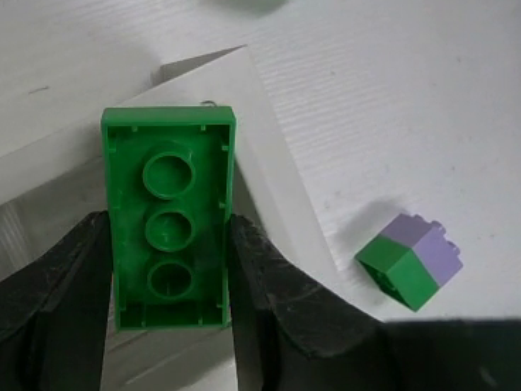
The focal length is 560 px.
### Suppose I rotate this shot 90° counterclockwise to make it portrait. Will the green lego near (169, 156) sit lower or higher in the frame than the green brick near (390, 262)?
Lower

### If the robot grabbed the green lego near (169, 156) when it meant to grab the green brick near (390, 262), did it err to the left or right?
Left

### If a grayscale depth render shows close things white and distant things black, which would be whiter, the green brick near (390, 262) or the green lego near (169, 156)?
The green lego

